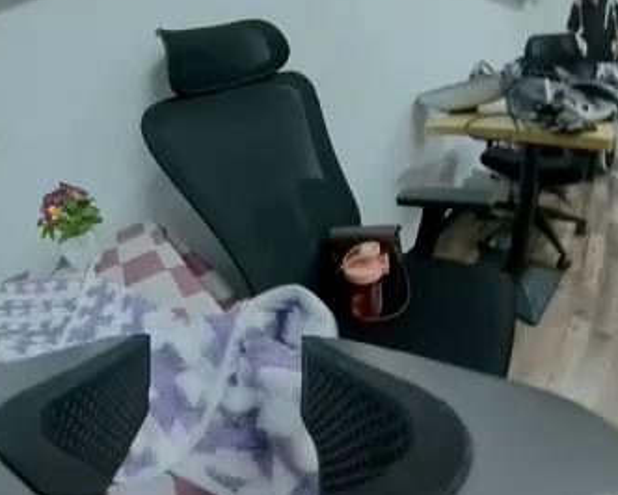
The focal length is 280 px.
Depth estimate for point (21,47), please. In millimeters, please. No need to be exact. Answer in a sentence.
Answer: Its depth is about 280 mm.
If you stretched a string from point (268,222) straight to point (311,40), how long would it be? In millimeters, please. No need to be exact. Tell me briefly.
Answer: Just about 613 mm.
So how far away from us is point (282,153) in this picture? In millimeters, please. No need to be exact. Tell me briefly.
Answer: Roughly 634 mm.
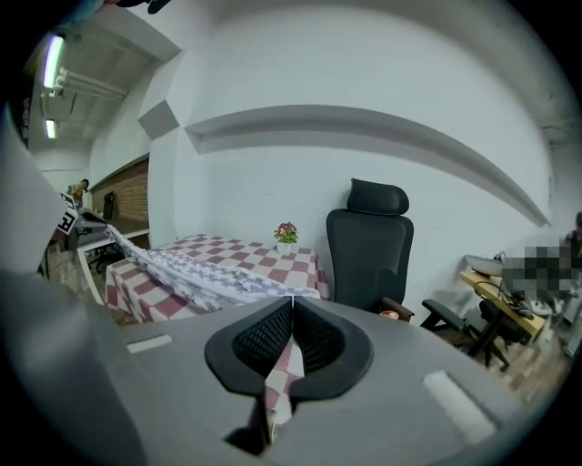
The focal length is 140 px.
Depth estimate for point (200,135), please. In millimeters, please. No need to be exact. Answer in a sentence.
Answer: Its depth is about 771 mm.
If you stretched a string from point (256,193) straight to point (286,113), how long would it be? In millimeters, please. No need to be exact. Tell me briefly.
Answer: Just about 478 mm.
So how far away from us is point (313,244) in this picture? In millimeters, please. No need to be exact. Tell me briefly.
Answer: Roughly 794 mm.
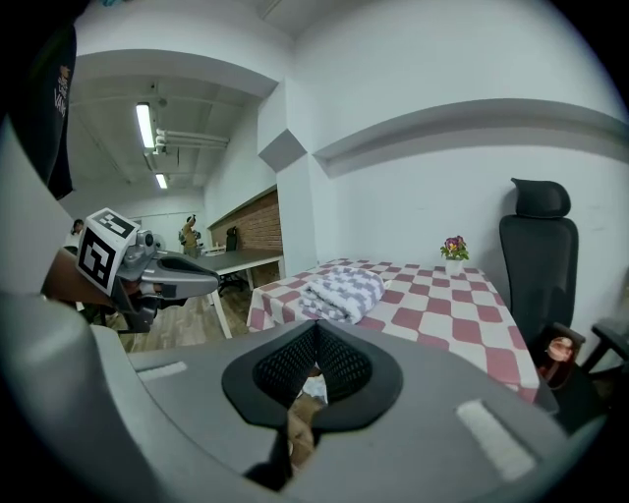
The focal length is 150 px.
Depth estimate for point (196,202), please. In millimeters, please. No need to be exact. Answer in a sentence.
Answer: Its depth is about 4316 mm.
If you stretched a string from point (435,260) straight to point (312,140), how long would it be? In millimeters, please. No need to be exact. Tell me briefly.
Answer: Just about 1047 mm.
So how far away from us is point (402,192) in this picture? In millimeters, please. No need to be exact. Tell me briefly.
Answer: Roughly 708 mm.
